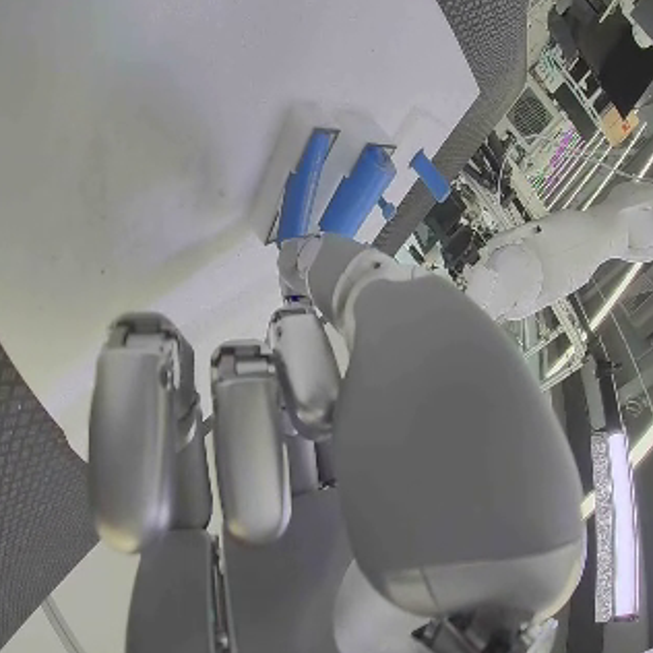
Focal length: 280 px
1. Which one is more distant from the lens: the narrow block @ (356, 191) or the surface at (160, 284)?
The narrow block @ (356, 191)
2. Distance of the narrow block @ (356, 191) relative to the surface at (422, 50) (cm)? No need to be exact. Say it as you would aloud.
Eight centimetres
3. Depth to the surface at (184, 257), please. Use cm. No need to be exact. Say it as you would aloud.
Eleven centimetres
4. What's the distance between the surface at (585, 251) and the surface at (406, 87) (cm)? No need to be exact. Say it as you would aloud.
Thirty-eight centimetres
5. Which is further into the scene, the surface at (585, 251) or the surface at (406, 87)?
The surface at (585, 251)
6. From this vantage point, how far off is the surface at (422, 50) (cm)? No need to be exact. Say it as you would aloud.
Twelve centimetres
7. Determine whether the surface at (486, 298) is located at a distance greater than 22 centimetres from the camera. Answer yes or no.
Yes
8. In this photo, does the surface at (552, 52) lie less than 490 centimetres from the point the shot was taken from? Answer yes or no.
Yes
